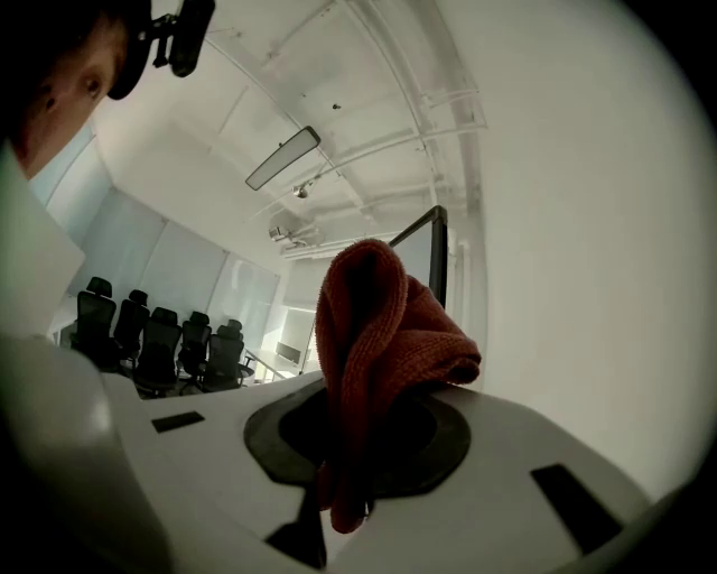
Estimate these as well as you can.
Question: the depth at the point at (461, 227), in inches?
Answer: 81.9 inches

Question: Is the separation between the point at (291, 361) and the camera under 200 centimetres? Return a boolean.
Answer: false

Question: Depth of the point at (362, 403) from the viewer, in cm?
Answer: 7.1 centimetres

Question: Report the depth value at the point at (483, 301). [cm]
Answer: 170.2 centimetres

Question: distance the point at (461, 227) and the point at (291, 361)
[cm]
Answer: 357.7 centimetres

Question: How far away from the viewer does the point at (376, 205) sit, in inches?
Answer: 107.5 inches

